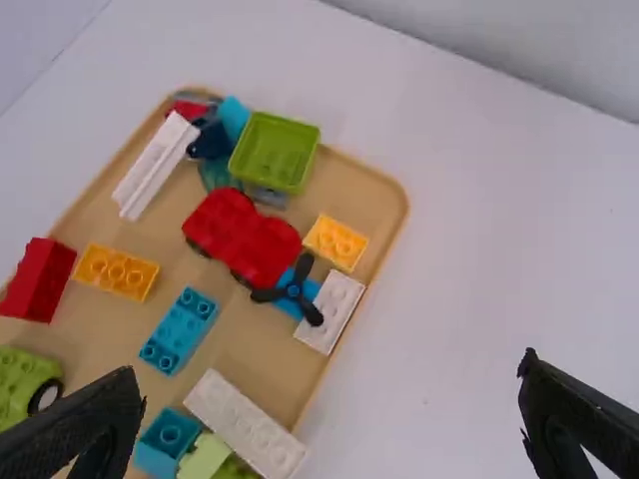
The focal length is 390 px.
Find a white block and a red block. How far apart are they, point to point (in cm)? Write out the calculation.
White block: pixel (330, 311), depth ≈ 31.7 cm
Red block: pixel (38, 280), depth ≈ 30.2 cm
Offset in the image plane ≈ 23.1 cm
Depth offset = 31.7 - 30.2 = 1.5 cm
Distance = √(offset in the image plane² + depth offset²) = √(23.1² + 1.5²) = 23.1 cm
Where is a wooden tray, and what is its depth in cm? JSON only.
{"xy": [374, 190], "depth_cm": 36.7}
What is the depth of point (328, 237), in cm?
32.8
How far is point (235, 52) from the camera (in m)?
0.426
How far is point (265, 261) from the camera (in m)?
0.317
